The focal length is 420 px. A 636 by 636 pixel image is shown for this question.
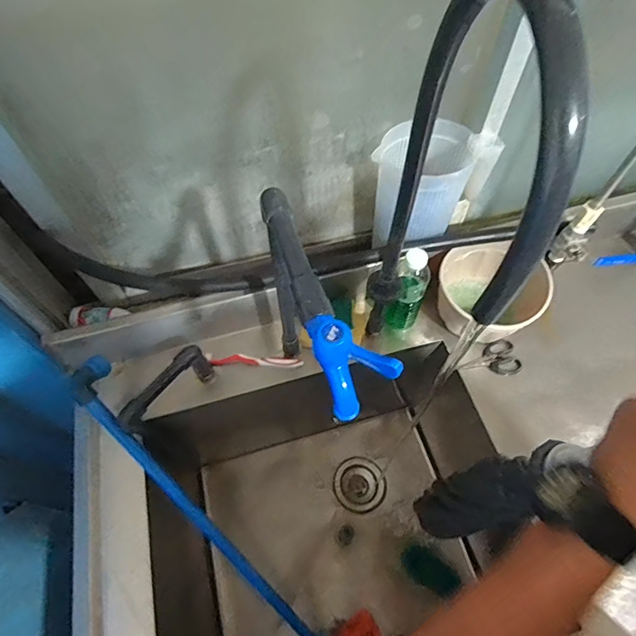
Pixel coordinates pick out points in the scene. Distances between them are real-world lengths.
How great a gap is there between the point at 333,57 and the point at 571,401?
2.016 feet

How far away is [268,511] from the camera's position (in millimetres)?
950

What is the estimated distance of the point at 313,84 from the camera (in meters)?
0.547

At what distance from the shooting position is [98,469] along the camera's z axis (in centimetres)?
61.0

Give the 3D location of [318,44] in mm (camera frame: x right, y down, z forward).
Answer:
(0, -332, 508)

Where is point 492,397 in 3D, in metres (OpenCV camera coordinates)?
(0.271, 0.123, 0.650)

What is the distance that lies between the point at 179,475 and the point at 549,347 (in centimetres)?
77.2

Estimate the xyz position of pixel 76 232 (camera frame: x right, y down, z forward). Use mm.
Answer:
(-367, -129, 635)

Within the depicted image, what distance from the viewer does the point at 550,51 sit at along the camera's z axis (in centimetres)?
20.1

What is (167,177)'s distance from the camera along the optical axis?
0.605 m

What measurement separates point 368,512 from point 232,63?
0.849 meters

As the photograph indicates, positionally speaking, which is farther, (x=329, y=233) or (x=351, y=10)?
(x=329, y=233)

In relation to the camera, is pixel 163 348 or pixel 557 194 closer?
pixel 557 194

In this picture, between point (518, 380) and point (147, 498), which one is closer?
point (147, 498)

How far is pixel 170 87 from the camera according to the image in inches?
20.03

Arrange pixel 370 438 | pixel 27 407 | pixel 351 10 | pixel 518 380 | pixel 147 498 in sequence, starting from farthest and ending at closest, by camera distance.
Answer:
pixel 370 438, pixel 27 407, pixel 518 380, pixel 147 498, pixel 351 10

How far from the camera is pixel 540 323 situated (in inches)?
28.75

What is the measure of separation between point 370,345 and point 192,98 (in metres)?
0.465

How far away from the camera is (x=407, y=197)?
45.8 centimetres

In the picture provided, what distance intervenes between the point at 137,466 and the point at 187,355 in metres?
0.179

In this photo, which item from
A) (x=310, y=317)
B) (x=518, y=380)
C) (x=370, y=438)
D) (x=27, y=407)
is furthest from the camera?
(x=370, y=438)

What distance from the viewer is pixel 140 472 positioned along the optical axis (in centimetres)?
61.7

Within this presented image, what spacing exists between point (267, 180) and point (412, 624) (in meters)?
0.869
